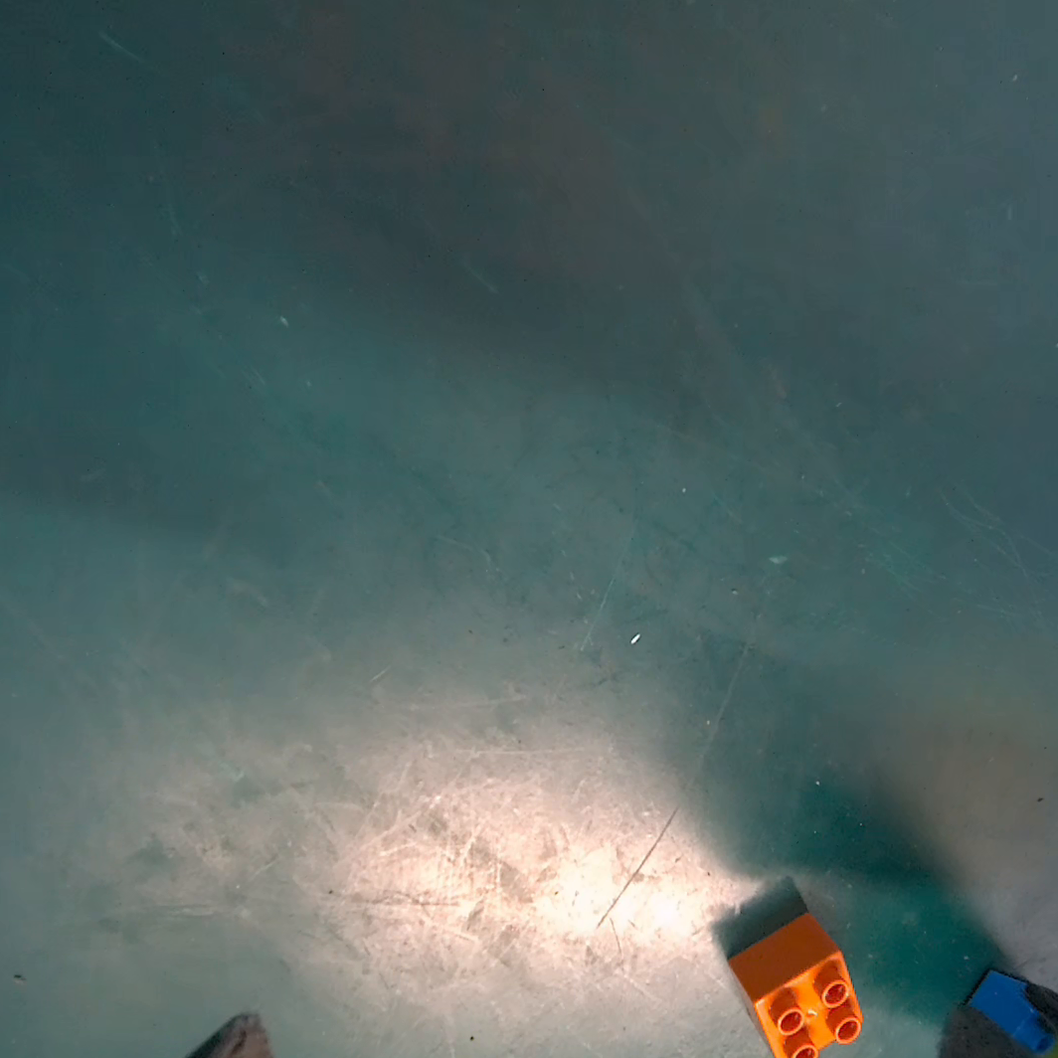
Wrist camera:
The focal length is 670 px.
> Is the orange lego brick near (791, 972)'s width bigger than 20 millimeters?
yes
